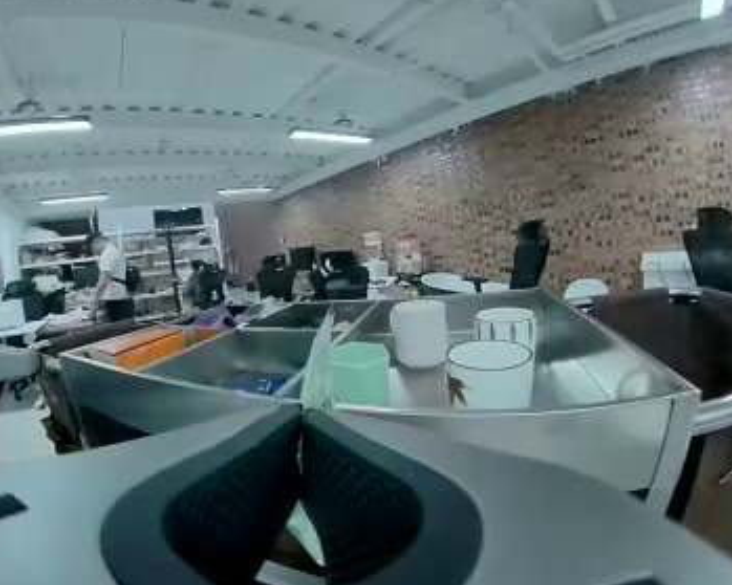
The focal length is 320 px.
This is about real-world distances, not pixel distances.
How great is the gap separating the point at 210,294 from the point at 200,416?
4.487 meters

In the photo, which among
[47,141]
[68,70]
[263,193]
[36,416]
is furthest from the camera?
[263,193]

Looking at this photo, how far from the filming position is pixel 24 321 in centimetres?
198.3

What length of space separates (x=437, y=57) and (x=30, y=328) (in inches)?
183.01

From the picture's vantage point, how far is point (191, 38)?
65.36 inches

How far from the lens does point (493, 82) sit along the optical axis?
118.77 inches

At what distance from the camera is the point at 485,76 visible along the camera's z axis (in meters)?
3.050

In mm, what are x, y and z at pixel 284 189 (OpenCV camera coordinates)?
(-1260, -1610, 4670)

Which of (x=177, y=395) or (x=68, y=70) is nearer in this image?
(x=177, y=395)

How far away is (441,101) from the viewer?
346.5 cm

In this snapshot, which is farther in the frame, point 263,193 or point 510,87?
point 263,193

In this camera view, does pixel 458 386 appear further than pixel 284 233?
No

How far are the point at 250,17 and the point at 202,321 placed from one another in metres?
2.173

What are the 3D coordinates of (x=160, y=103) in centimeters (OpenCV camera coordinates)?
(-203.1, -189.7, 242.4)

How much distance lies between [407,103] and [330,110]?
972mm

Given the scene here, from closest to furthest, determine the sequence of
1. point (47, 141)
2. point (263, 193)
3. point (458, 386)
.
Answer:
point (458, 386), point (47, 141), point (263, 193)

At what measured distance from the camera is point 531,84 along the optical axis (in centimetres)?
271.6

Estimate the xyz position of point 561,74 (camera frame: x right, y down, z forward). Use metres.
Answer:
(1.964, -1.993, 2.467)

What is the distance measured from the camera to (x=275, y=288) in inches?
133.35

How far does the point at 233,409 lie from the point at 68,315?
352.3 centimetres

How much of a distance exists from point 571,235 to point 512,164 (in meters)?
0.939

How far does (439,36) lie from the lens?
223.7cm

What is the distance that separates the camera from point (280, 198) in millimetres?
4725
